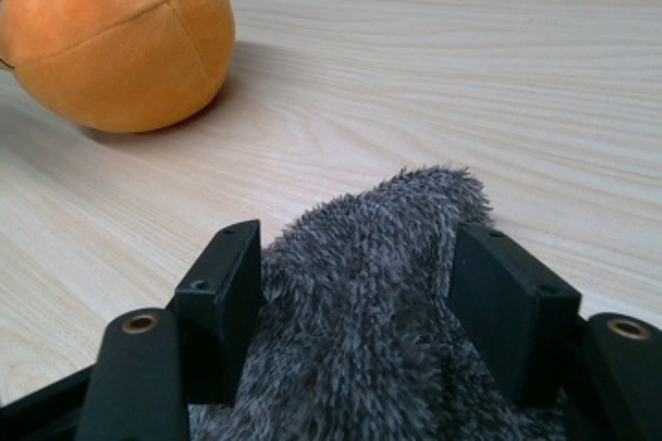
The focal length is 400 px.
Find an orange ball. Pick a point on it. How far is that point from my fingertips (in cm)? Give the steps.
Where the fingertips would meet: at (348, 251), depth ≈ 11.2 cm
Orange ball: at (118, 61), depth ≈ 20.2 cm
Ahead = object depth - fingertip depth = 20.2 - 11.2 = 9.0 cm
Right of the fingertips ≈ -11.0 cm
Down from the fingertips ≈ -9.0 cm
Distance = √(ahead² + right² + down²) = √(9.0² + (-11.0)² + (-9.0)²) = 16.8 cm
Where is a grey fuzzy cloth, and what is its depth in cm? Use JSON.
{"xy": [365, 372], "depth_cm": 9.0}
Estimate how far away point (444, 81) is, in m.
0.227
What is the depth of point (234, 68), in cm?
29.1
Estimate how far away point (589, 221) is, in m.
0.152
